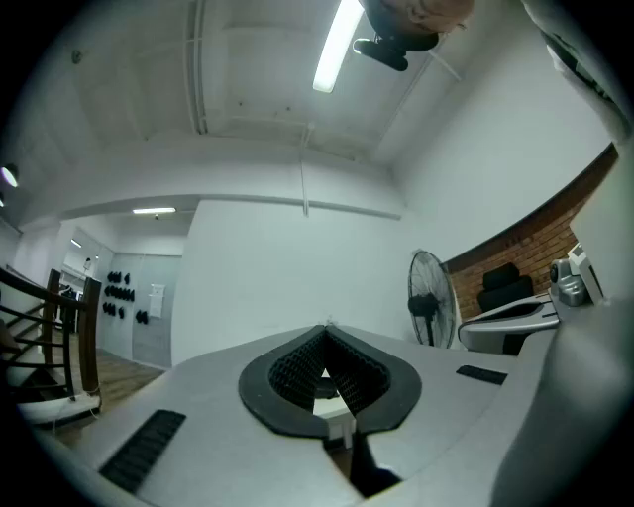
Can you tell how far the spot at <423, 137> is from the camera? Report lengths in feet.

4.4 feet.

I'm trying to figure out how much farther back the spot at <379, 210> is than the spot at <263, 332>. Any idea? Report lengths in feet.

2.4 feet.

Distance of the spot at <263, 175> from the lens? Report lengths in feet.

4.4 feet.

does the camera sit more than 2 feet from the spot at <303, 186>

Yes.

